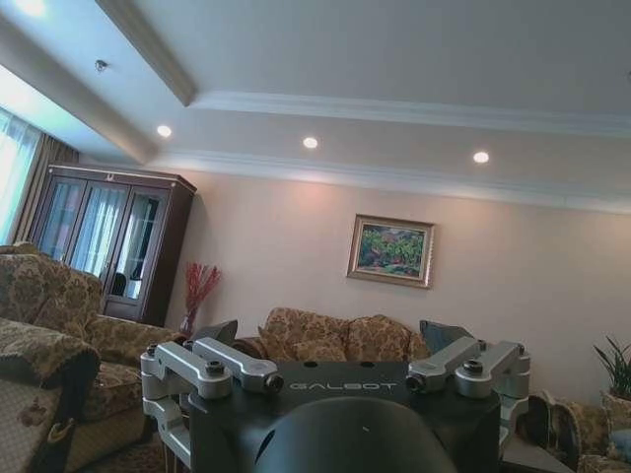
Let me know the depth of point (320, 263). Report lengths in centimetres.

389.4

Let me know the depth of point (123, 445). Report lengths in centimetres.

213.5

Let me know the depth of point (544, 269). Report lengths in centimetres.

355.2

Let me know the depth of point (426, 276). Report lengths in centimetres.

369.5

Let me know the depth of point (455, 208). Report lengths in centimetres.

381.0

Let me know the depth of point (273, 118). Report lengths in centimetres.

333.0

